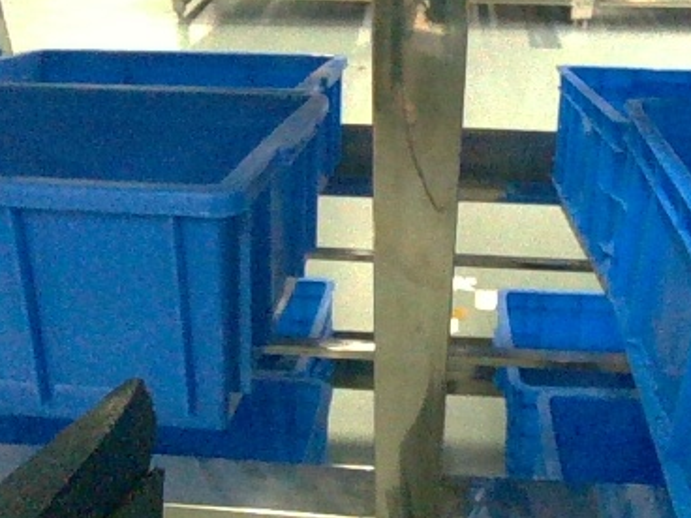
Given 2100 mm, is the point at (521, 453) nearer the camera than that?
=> yes
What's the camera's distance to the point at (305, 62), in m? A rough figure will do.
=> 1.04 m
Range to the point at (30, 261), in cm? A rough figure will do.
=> 47 cm
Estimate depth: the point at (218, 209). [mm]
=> 436 mm
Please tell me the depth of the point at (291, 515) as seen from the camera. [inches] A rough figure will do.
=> 18 in
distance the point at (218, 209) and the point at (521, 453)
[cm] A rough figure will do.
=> 72 cm
